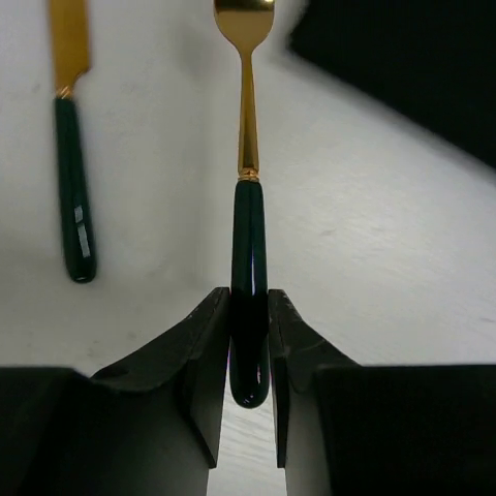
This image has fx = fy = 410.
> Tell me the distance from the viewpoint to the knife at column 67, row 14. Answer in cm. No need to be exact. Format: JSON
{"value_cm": 18}
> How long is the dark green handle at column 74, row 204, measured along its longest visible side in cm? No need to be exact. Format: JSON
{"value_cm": 8}
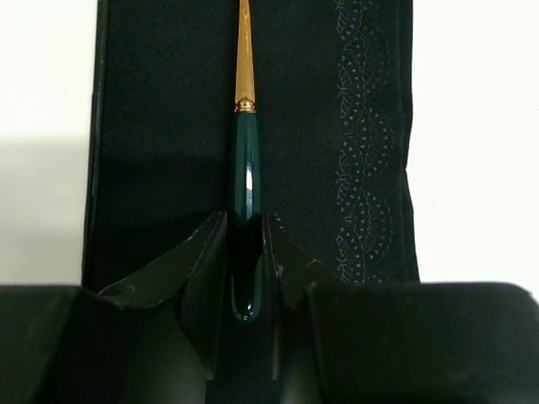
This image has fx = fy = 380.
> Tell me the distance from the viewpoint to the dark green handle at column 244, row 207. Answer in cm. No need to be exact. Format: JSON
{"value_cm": 14}
